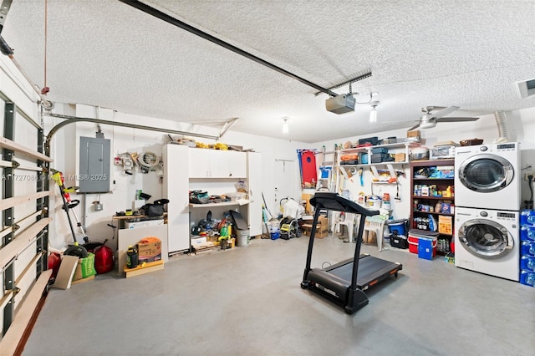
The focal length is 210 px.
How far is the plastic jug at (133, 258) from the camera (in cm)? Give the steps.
Edge pixels: (131, 246), (133, 268)
True size ≈ 33.5 cm
Size in pixels = √((133 - 131)² + (268 - 246)²) = 22 px
Distance from the camera = focal length × true size / size in pixels = 210 × 33.5 / 22 = 319.8 cm
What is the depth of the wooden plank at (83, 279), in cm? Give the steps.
Edge pixels: (71, 282), (95, 277)
True size ≈ 34.3 cm
Size in pixels = √((95 - 71)² + (282 - 277)²) = 25 px
Distance from the camera = focal length × true size / size in pixels = 210 × 34.3 / 25 = 288.1 cm
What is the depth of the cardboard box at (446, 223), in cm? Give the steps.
Edge pixels: (445, 215), (445, 234)
True size ≈ 36.4 cm
Size in pixels = 234 - 215 = 19 px
Distance from the camera = focal length × true size / size in pixels = 210 × 36.4 / 19 = 402.3 cm
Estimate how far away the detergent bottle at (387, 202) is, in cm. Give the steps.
Edge pixels: (385, 192), (387, 210)
True size ≈ 41.8 cm
Size in pixels = √((387 - 385)² + (210 - 192)²) = 18 px
Distance from the camera = focal length × true size / size in pixels = 210 × 41.8 / 18 = 487.7 cm
